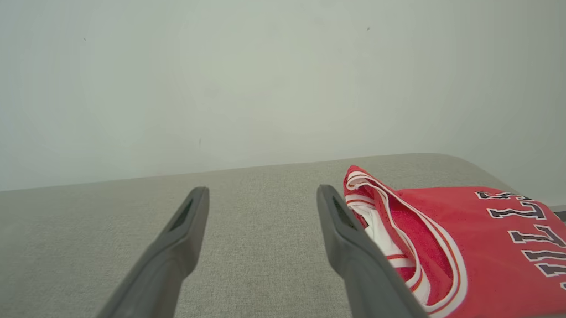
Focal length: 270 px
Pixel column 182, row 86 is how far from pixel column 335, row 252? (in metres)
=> Around 0.58 metres
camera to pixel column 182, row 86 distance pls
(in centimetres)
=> Around 59 centimetres
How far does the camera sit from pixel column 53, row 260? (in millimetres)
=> Around 270 millimetres
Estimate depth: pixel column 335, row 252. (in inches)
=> Around 3 inches
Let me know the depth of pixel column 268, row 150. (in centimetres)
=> Around 65 centimetres
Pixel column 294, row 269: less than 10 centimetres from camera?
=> No
